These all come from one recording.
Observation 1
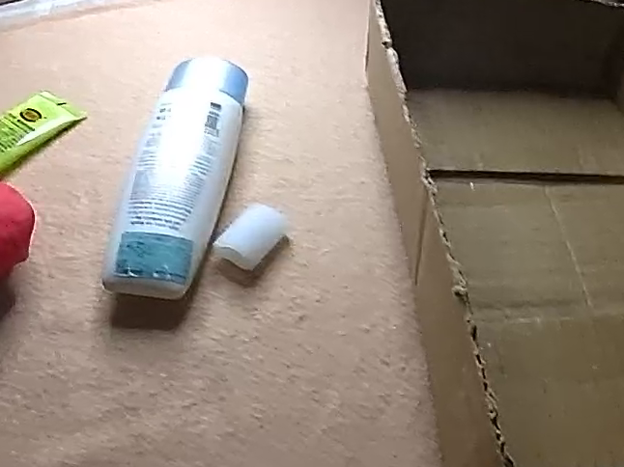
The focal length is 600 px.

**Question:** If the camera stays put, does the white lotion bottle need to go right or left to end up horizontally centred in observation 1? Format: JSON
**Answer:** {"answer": "right"}

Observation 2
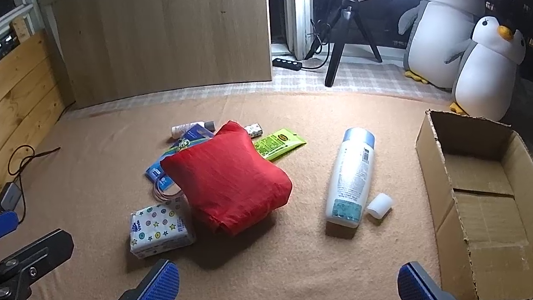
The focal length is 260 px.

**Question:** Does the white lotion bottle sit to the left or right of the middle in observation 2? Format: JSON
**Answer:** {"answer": "right"}

